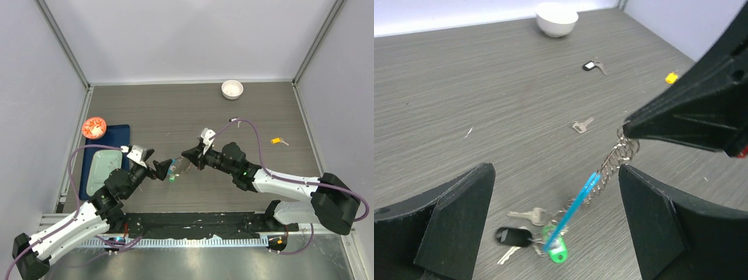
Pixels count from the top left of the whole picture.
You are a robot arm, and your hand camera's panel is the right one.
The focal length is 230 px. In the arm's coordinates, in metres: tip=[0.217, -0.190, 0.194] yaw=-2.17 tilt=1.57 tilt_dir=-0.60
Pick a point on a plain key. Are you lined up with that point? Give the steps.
Plain key: at (581, 123)
Spot straight below the gripper: (533, 247)
Error right in the picture ≈ 0.074 m
Error up in the picture ≈ 0.219 m
Picture right, in the arm's axes = (cos(yaw), sin(yaw)) = (cos(-2.17), sin(-2.17)) = (-0.564, -0.826)
Picture up, in the arm's axes = (-sin(yaw), cos(yaw)) = (0.826, -0.564)
Move = error right * picture right + error up * picture up = 0.074 * (-0.564, -0.826) + 0.219 * (0.826, -0.564) = (0.139, -0.185) m
Target = tip + move = (0.217, -0.190) + (0.139, -0.185) = (0.356, -0.375) m
Distance to move = sqrt(0.139^2 + (-0.185)^2) = 0.231 m
Lined up (within 0.02 m)? 0.231 >= 0.02, so no
